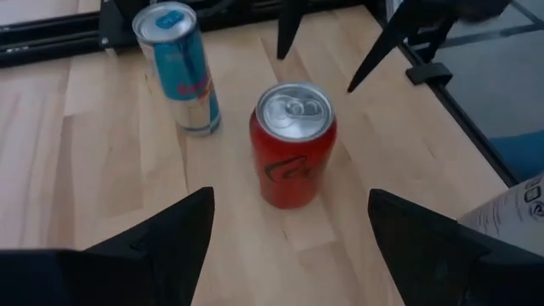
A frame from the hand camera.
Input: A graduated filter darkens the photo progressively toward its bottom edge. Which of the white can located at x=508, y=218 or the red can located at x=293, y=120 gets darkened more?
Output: The white can.
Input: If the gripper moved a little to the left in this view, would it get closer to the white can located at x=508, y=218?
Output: No.
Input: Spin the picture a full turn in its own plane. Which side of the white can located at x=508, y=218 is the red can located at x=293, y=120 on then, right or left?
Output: Left.
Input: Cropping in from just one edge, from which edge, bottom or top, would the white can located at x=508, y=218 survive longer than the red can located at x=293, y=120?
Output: Top.
